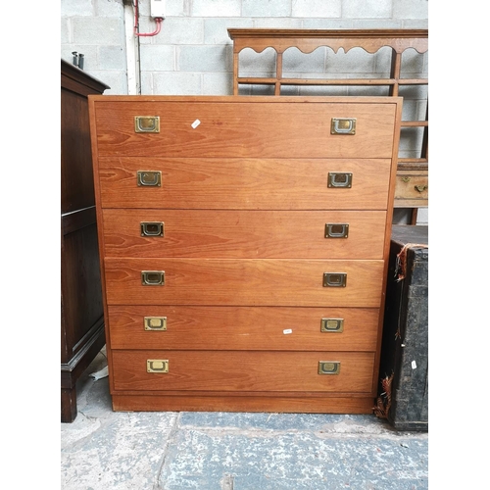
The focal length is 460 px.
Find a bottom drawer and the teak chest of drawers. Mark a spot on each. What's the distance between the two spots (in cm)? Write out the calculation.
Bottom drawer: pixel (242, 370), depth ~ 154.0 cm
Teak chest of drawers: pixel (245, 249), depth ~ 146.0 cm
Difference in the image plane ~ 40.5 cm
Depth difference = 154.0 - 146.0 = 8.0 cm
Distance = sqrt(difference in the image plane**2 + depth difference**2) = sqrt(40.5**2 + 8.0**2) = 41.3 cm
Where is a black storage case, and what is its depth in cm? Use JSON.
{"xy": [408, 329], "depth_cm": 143.2}
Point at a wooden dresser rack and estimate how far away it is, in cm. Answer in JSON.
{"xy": [349, 40], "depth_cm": 184.3}
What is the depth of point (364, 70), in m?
2.02
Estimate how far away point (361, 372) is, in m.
1.55
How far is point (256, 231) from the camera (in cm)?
144.9
